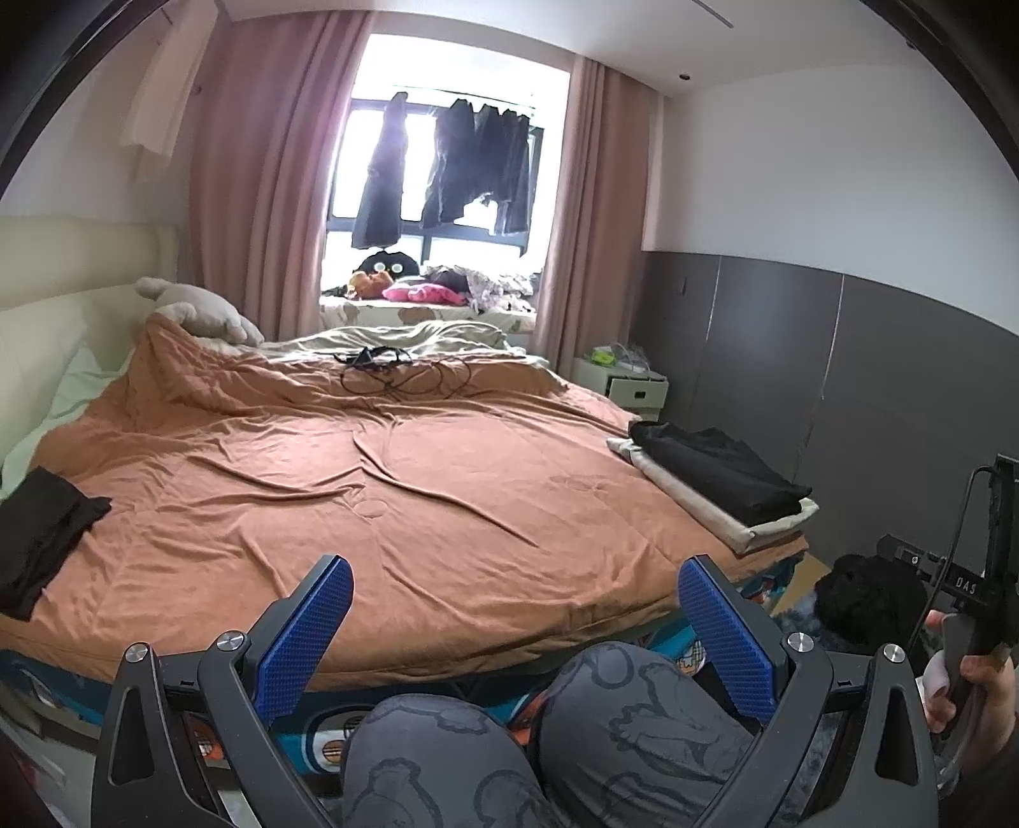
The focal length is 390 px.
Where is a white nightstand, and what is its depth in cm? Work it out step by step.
Position in the image: (638, 392)
Opposite edges: (570, 376), (665, 399)
Size in pixels = sqrt((665 - 570)**2 + (399 - 376)**2) = 98 px
Real size ~ 52.7 cm
Depth = focal length * real size / size in pixels = 390 * 52.7 / 98 = 209.7 cm
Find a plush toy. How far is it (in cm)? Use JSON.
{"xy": [199, 311], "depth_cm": 91.5}
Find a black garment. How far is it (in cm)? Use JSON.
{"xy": [709, 461], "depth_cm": 65.0}
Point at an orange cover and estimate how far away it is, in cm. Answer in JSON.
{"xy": [497, 539], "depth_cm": 52.6}
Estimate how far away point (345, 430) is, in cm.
83.7
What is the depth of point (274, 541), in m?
0.438
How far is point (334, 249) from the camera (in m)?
2.235
